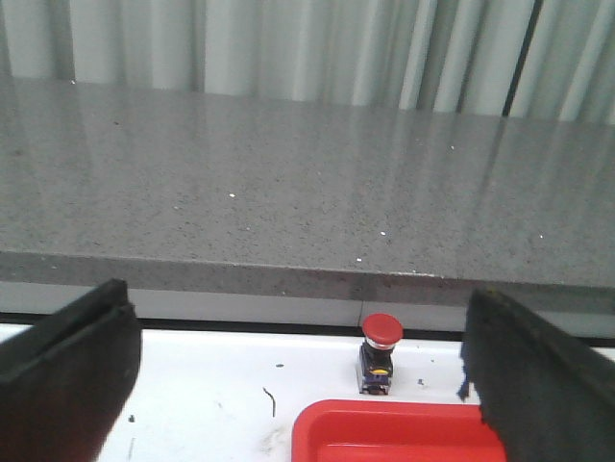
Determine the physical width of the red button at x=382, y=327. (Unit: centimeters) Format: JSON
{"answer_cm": 4}

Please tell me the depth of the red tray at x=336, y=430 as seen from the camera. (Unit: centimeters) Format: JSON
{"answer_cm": 42}

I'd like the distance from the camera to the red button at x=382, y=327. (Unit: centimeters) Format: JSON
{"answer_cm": 45}

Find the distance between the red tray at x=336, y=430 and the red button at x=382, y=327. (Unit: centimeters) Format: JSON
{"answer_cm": 10}

